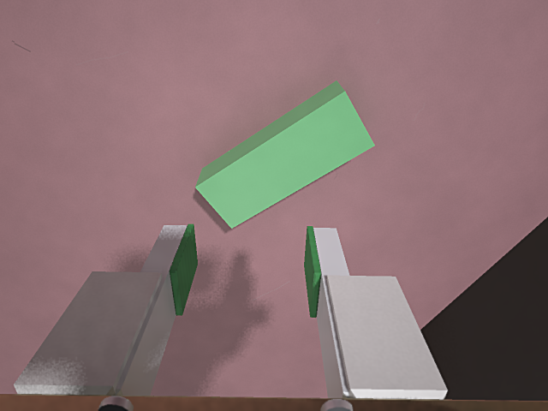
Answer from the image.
Of the spot at x=365, y=28 and the spot at x=463, y=286, the one sitting further away is the spot at x=463, y=286.
The scene depth at the block at x=284, y=156 is 20 cm.
In this image, the depth of the spot at x=524, y=390 is roughly 51 cm.
Weighing the spot at x=141, y=113 against the spot at x=354, y=218 for camera distance, the nearer is the spot at x=141, y=113.
